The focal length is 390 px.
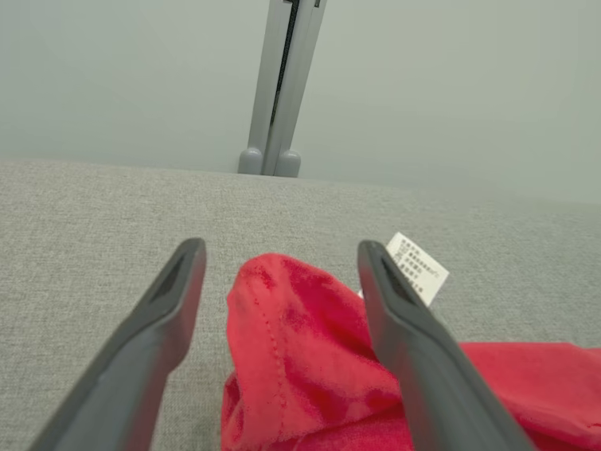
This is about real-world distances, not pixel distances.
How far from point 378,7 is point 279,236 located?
47.4 cm

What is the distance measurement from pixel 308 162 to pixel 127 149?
0.31 m

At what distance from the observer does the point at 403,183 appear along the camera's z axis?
2.598 ft

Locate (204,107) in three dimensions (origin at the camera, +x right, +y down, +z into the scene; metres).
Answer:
(-0.149, -0.185, 0.601)

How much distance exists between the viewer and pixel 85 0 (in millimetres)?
476

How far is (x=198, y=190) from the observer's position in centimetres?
29.2

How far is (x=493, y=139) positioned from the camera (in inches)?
30.76

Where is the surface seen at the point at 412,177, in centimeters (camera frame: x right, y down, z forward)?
(22.0, -9.5, 78.8)

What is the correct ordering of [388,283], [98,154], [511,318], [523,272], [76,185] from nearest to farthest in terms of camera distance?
[388,283] < [511,318] < [76,185] < [523,272] < [98,154]

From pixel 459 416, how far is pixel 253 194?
25.4cm

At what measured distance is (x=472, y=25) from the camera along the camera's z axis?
0.63 m

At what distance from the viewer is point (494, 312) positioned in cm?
24.4

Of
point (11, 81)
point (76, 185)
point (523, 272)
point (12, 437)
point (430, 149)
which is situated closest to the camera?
point (12, 437)

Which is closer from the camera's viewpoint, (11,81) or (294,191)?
(294,191)

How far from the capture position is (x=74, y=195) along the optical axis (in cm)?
25.0

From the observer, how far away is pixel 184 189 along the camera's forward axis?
290 millimetres

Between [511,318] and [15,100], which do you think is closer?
[511,318]

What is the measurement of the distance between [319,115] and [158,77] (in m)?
0.26

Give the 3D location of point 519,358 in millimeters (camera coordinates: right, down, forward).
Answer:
(102, 62, 187)

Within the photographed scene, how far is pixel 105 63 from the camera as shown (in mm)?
526

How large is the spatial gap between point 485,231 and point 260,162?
1.392ft

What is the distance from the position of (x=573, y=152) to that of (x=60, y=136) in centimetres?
98.4
